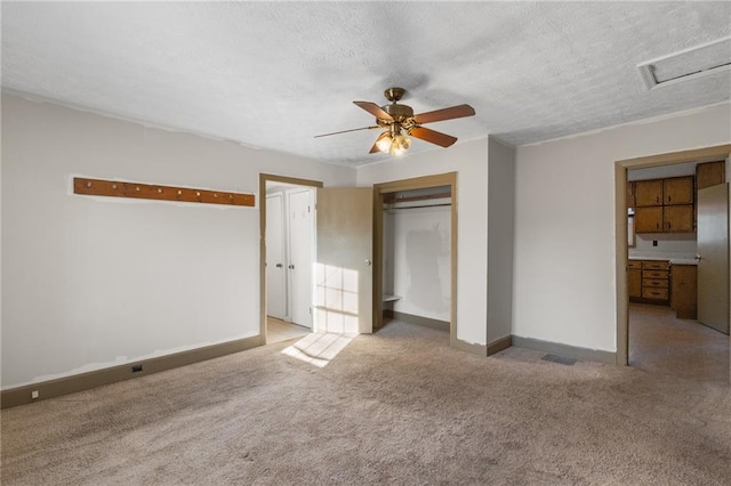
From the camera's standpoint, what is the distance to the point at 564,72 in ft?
8.14

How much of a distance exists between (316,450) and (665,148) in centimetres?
398

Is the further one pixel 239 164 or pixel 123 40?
pixel 239 164

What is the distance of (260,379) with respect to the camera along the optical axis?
3.33m

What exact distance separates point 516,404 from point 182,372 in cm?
306

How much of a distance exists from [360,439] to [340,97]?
2514mm

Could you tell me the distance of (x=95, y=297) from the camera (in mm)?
3154

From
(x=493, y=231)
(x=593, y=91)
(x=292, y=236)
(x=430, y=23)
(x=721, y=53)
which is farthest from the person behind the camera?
(x=292, y=236)

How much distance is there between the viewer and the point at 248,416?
8.58ft

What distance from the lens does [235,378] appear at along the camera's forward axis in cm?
335

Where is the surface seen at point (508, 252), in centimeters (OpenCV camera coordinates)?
(173, 12, 432)

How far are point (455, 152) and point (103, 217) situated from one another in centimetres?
367

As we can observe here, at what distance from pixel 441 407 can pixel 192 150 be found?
11.3 ft

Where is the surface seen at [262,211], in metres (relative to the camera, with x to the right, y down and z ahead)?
(-1.26, -0.38, 4.35)

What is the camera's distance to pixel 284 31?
77.6 inches

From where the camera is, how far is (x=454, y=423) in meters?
2.50

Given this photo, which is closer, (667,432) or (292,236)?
(667,432)

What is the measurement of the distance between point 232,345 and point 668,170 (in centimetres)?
755

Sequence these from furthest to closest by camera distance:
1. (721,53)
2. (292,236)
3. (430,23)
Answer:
(292,236) > (721,53) > (430,23)

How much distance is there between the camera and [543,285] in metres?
4.16

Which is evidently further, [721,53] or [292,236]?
[292,236]

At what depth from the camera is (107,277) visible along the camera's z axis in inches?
127

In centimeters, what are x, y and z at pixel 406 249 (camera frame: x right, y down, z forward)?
(65, 10, 568)
